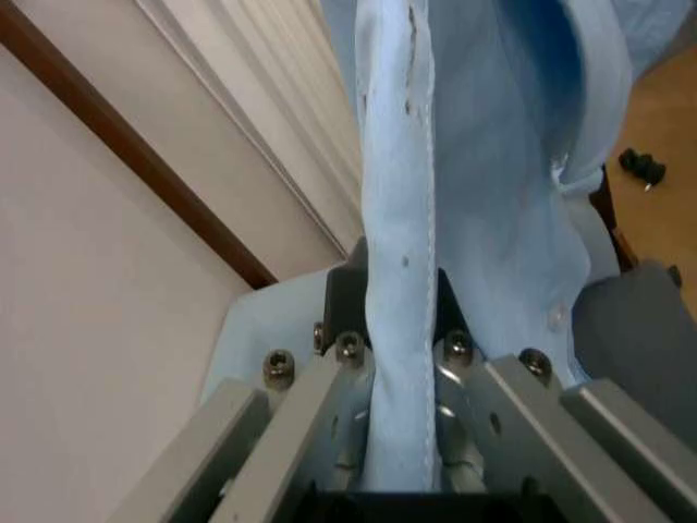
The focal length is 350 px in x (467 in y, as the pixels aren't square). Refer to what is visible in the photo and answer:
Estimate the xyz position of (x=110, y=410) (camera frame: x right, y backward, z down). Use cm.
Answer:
(-37.7, -56.6, 17.7)

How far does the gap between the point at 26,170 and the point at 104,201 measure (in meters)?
0.115

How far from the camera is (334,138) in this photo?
1.101 meters

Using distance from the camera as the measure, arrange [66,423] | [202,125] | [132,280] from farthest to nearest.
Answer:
[202,125], [132,280], [66,423]

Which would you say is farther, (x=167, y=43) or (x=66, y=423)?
(x=167, y=43)

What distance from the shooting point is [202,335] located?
75.5 cm

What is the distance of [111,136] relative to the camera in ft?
2.066

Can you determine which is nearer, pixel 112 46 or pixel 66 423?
pixel 66 423

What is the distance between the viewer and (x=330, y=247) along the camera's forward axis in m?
1.386

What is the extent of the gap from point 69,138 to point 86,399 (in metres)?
0.365

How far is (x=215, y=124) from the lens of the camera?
1.049 m

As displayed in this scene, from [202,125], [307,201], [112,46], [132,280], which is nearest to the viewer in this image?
[132,280]

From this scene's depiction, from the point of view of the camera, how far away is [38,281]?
1.785ft

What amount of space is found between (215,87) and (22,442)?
0.779 m

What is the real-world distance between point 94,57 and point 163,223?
0.320 metres

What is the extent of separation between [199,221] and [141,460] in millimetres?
353

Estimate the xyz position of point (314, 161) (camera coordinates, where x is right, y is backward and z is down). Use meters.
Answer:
(-0.102, -1.161, -0.249)

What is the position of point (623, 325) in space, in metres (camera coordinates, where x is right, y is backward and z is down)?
(0.464, -0.588, 0.077)

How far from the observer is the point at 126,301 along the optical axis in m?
0.648

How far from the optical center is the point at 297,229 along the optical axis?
1.234 m

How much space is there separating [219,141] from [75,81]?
1.527ft

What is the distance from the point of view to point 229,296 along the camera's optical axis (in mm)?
856
